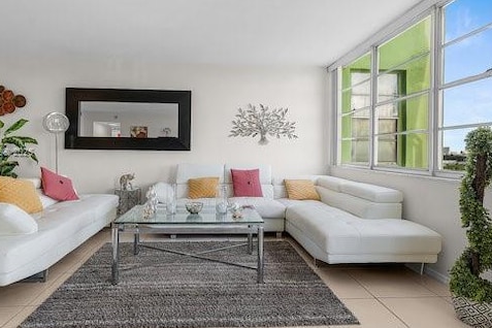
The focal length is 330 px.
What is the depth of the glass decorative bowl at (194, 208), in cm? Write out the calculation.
Endpoints: (185, 206), (203, 206)
Real size: about 17.4 cm
Apparent size = 203 - 185 = 18 px
Distance from the camera = focal length * real size / apparent size = 330 * 17.4 / 18 = 319.0 cm
